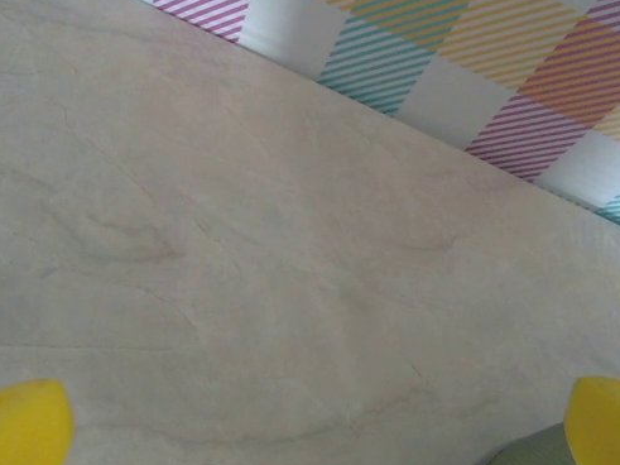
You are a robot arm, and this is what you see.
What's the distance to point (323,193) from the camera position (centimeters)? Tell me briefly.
Maybe 42.0cm.
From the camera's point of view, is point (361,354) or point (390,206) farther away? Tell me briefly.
I'd go with point (390,206).
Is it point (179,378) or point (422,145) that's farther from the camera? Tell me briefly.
Point (422,145) is further.
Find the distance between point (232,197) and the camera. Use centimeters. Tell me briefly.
38.7cm.
